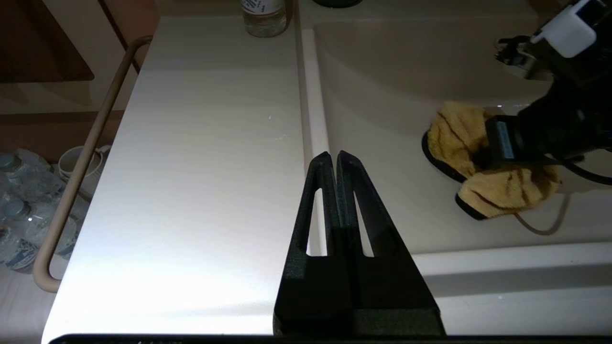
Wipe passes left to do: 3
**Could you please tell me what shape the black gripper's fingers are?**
The fingers are long and tapered, narrowing to points and with elongated openings in them.

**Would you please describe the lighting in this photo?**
The lighting is uneven, with a bright glare on the white surface at the lower left and dimmer areas toward the top.

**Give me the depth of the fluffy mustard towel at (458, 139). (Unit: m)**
0.427

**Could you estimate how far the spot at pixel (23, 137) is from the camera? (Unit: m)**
0.946

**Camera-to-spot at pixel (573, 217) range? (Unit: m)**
0.394

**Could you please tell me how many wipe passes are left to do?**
There are 3 wipe passes left to do.

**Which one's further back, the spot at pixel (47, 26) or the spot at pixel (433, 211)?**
spot at pixel (47, 26)

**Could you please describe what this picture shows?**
A black two-fingered gripper points over a white surface beside a shallow pale basin holding a crumpled yellowish-tan cloth with another dark robotic device over it, while clear plastic bottles sit at the lower left.

